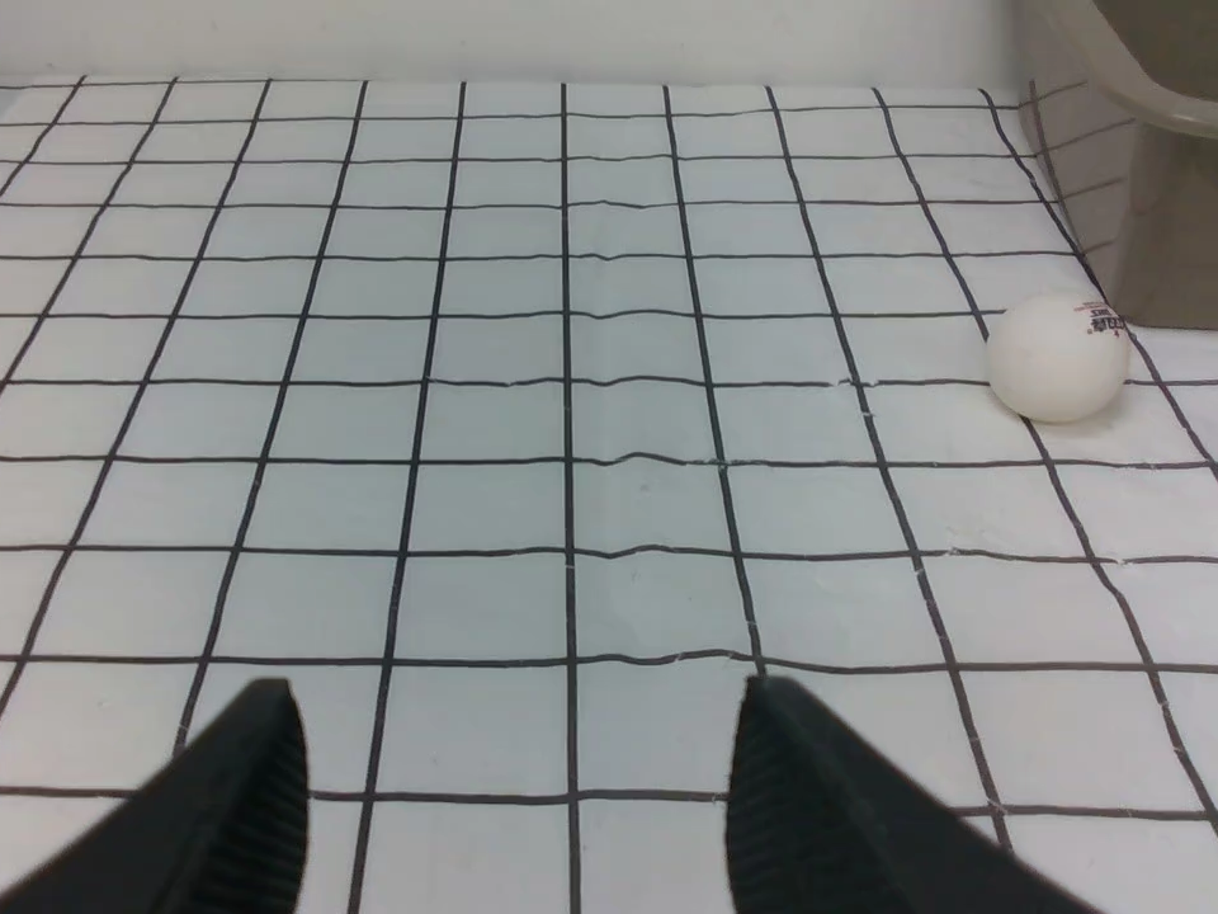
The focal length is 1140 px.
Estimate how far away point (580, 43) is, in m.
0.543
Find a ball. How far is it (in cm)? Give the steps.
Position in the image: (1061, 344)
Edges: (1058, 295), (1058, 422)
Size in the image = 422 - 295 = 127 px
Physical size ≈ 3.8 cm
Depth = focal length * physical size / size in the image = 1140 * 3.8 / 127 = 34.1 cm
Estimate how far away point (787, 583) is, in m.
0.313
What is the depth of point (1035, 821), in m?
0.259
